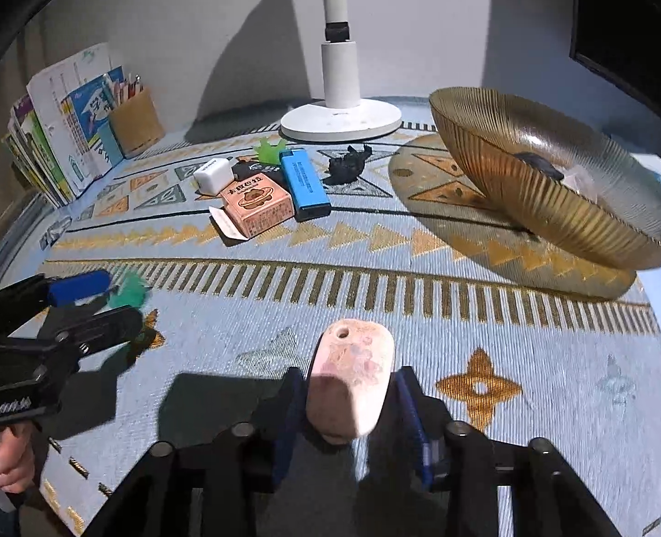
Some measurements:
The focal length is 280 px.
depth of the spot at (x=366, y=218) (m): 0.200
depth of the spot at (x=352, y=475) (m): 0.093
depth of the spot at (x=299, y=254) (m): 0.182
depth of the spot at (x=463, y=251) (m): 0.171
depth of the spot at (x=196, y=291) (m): 0.171
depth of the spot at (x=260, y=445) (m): 0.070
